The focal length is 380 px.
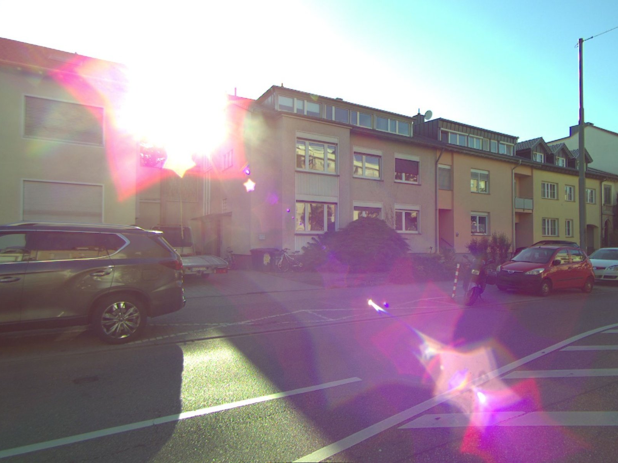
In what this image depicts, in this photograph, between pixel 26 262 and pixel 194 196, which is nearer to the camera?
pixel 26 262

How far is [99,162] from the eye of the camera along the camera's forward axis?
15.9 meters

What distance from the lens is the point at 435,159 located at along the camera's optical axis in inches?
1015

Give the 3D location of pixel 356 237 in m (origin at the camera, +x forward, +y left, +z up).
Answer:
(19.07, -2.38, -0.29)

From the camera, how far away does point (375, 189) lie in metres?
23.2

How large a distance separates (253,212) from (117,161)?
6.39 metres

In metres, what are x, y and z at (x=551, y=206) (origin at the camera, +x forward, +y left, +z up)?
(32.82, -21.11, 2.06)

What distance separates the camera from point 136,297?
6.30m

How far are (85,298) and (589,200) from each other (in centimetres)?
4339

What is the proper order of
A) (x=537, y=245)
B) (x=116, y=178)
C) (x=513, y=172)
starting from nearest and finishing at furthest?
1. (x=537, y=245)
2. (x=116, y=178)
3. (x=513, y=172)

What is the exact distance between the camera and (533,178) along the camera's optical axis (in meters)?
31.5

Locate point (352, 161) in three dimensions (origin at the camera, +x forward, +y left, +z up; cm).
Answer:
(2605, -298, 463)

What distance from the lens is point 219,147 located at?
23723 millimetres

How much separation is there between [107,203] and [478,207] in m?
24.0

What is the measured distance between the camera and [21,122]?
48.2 ft

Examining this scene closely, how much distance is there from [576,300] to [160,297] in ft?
35.0

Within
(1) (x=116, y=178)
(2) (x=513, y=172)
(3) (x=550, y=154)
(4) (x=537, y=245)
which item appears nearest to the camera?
(4) (x=537, y=245)

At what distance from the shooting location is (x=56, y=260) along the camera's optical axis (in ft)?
18.1

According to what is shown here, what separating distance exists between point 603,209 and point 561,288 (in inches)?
1257

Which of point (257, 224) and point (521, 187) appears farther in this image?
point (521, 187)

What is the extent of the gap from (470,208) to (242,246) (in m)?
17.3

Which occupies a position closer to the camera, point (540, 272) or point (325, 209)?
point (540, 272)

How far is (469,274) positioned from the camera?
10.2 meters
